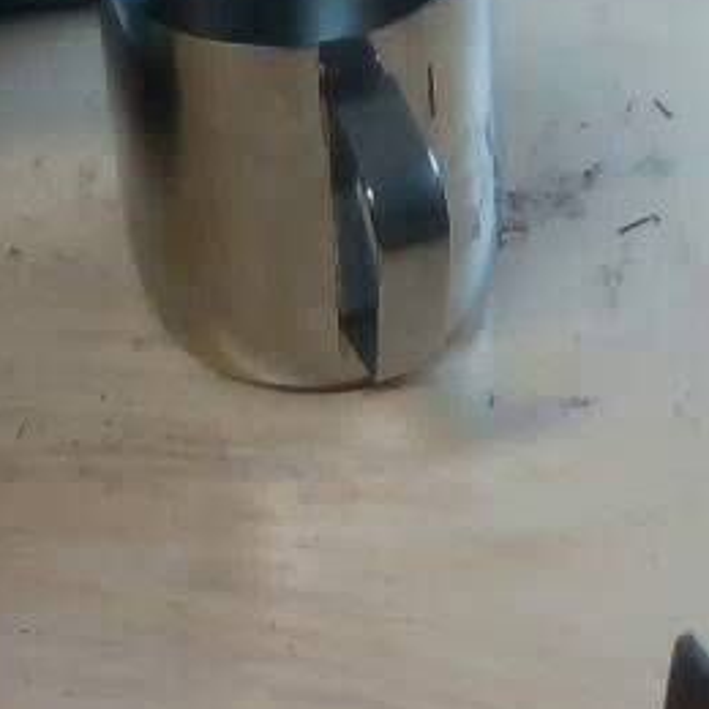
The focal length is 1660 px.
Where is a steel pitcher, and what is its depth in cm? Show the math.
Location: (298, 88)
Edges: (113, 96), (492, 87)
Apparent span = √((492 - 113)² + (96 - 87)²) = 379 px
Physical span ≈ 7.0 cm
Distance from the camera = focal length × physical span / apparent span = 1660 × 7.0 / 379 = 30.7 cm
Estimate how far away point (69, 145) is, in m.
0.401
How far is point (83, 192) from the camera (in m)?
0.391
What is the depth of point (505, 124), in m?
0.390
